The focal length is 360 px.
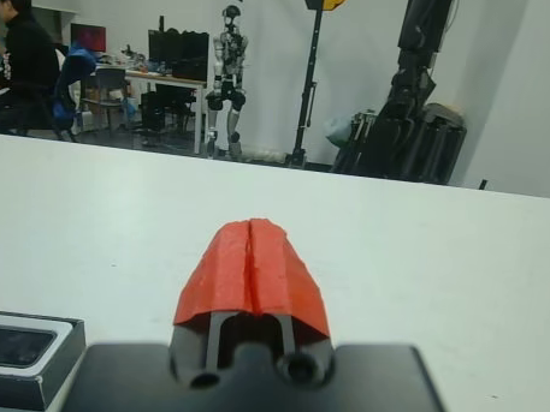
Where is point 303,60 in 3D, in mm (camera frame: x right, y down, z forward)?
(219, -1135, 3086)

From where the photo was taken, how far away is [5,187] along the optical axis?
425mm

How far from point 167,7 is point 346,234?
3686 mm

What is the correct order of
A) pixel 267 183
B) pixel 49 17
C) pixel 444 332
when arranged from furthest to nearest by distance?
pixel 49 17 → pixel 267 183 → pixel 444 332

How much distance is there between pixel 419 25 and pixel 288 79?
1.549 meters

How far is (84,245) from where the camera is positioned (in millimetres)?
321

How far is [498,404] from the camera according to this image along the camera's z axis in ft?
0.712

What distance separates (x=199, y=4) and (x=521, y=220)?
3.513 metres

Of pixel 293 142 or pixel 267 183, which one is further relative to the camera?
pixel 293 142

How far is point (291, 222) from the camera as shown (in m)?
0.454

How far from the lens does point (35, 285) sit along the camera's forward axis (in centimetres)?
25.4

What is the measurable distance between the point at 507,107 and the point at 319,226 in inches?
101.34

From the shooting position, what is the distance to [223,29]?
285.5cm

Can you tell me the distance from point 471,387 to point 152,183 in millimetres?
449

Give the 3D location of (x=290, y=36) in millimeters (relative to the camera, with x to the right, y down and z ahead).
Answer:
(111, -1298, 3043)

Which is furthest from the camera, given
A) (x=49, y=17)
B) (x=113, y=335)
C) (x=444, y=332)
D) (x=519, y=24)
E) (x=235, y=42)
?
(x=49, y=17)

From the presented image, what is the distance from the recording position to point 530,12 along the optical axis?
92.46 inches

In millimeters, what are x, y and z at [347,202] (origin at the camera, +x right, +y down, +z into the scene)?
(109, -4, 565)

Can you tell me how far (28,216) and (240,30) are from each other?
300.4cm

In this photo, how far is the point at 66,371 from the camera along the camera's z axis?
17.7 cm

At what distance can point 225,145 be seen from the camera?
10.587 feet

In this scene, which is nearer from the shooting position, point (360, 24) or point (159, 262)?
point (159, 262)

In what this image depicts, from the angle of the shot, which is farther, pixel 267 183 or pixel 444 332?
pixel 267 183
